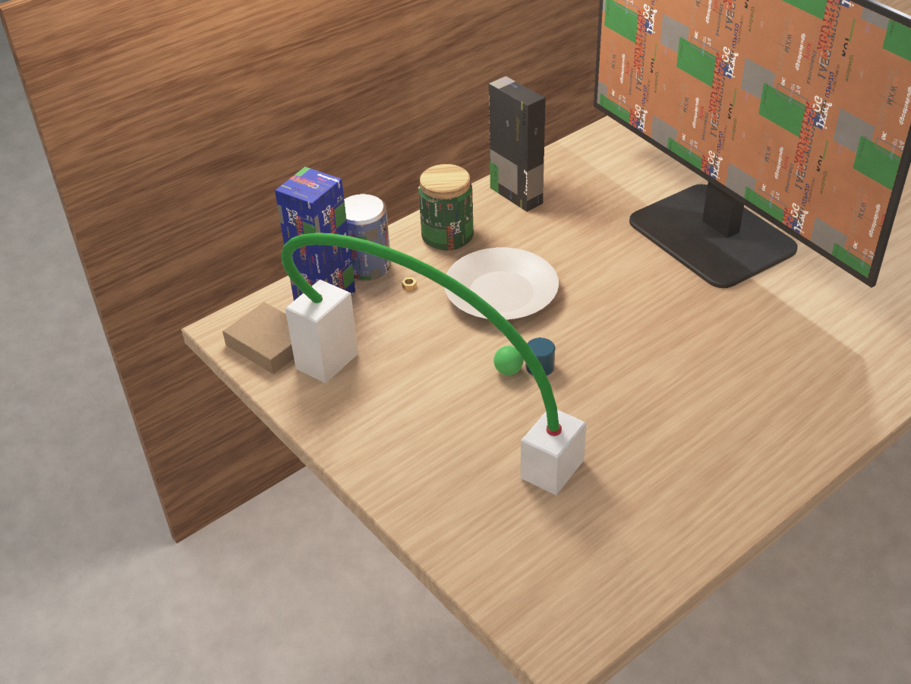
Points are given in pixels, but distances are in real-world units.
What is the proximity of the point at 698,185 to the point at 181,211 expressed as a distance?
87.0cm

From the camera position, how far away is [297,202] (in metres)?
1.465

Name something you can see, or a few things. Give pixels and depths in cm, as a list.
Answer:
- can (368, 227): 157.5 cm

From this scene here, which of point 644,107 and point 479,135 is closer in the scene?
point 644,107

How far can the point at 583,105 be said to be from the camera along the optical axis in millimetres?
2449

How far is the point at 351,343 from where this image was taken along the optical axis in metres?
1.498

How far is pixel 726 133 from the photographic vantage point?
5.147 ft

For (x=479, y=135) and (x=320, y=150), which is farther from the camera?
(x=479, y=135)

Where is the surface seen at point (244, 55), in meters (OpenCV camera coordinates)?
(-0.346, -0.471, 1.809)

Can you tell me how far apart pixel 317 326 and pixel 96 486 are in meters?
1.244

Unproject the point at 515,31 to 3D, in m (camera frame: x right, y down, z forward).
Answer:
(0.120, -0.618, 2.192)

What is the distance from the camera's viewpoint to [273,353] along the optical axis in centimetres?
148.8

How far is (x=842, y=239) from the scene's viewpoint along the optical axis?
1458 millimetres

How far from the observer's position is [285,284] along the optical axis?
1.643 m

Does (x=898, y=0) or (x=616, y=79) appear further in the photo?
(x=898, y=0)

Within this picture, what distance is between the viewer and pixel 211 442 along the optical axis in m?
2.224

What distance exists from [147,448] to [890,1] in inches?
68.87

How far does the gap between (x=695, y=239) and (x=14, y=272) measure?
2.076m
